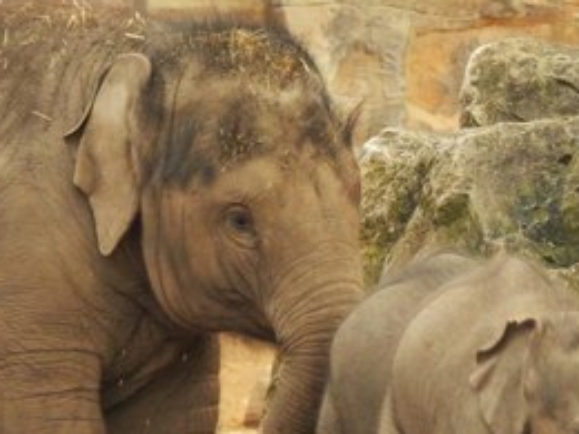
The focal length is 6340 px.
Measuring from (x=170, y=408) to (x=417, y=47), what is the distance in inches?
803

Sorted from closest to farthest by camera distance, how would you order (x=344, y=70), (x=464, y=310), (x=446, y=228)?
(x=464, y=310)
(x=446, y=228)
(x=344, y=70)

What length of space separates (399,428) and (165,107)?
2.92 ft

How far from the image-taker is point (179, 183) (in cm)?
1204

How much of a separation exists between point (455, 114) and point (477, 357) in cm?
2216

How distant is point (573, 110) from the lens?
16875 mm

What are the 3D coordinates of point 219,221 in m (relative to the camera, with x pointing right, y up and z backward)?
(-0.13, -0.01, -11.99)

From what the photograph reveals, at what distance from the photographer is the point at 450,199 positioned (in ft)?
50.3

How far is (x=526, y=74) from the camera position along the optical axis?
17018mm

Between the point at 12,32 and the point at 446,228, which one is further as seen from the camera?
the point at 446,228

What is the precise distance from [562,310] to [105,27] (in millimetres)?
2096

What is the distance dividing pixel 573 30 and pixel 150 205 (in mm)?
21300

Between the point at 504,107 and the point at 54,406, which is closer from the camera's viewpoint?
the point at 54,406

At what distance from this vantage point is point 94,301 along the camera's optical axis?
12.2 meters

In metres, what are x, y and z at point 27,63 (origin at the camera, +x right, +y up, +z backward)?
(-0.52, 0.31, -12.58)

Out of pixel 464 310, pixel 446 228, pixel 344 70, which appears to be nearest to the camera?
pixel 464 310

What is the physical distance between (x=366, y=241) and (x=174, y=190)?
4002 mm

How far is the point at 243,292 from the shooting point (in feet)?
39.5

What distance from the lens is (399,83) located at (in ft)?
107

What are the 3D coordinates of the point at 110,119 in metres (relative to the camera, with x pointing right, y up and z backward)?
(-0.34, 0.19, -12.04)

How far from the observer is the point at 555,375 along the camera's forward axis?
10.5 metres

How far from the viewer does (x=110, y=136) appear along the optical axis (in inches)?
473

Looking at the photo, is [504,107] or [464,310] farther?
[504,107]
